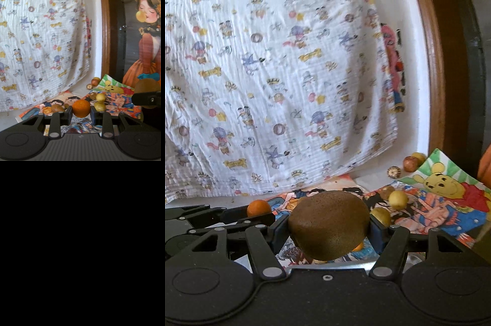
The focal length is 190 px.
Okay, the brown kiwi at pixel (329, 225) versus the orange at pixel (258, 207): which one's closer to the camera? Format: JSON
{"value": "brown kiwi"}

Next: depth of the point at (379, 169) minus depth of the point at (208, 127). Answer in metres. Format: JSON
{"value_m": 0.280}

I need to know which is nearer the camera, the point at (463, 232) or the point at (223, 130). Format: JSON
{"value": "point at (463, 232)"}

Quick one: depth of the point at (483, 179) in metres? Format: JSON
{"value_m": 0.657}

